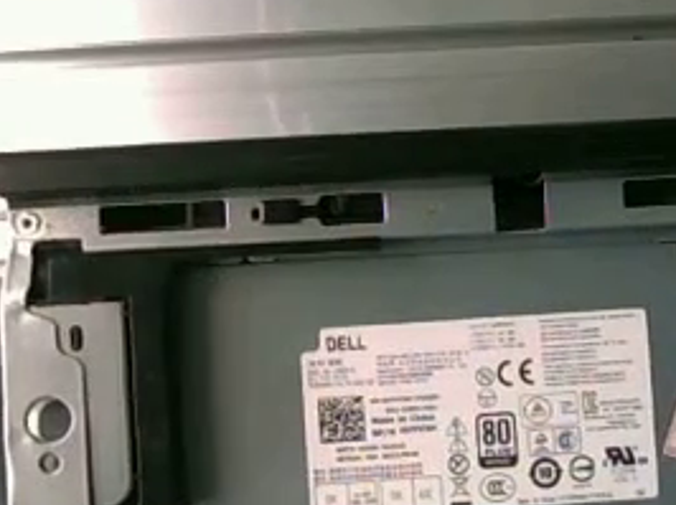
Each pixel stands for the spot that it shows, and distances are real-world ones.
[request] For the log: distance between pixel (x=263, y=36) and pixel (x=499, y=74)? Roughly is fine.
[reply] around 9cm
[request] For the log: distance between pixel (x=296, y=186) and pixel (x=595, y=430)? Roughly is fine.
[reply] around 8cm
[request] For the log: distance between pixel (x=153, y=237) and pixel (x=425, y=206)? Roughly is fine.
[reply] around 6cm
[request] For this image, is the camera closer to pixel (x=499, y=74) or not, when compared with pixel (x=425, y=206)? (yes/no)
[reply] no
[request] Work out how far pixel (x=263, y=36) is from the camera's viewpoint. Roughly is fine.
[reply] around 39cm
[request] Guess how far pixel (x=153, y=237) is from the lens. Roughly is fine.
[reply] around 22cm
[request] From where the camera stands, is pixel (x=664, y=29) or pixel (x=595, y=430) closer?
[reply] pixel (x=595, y=430)
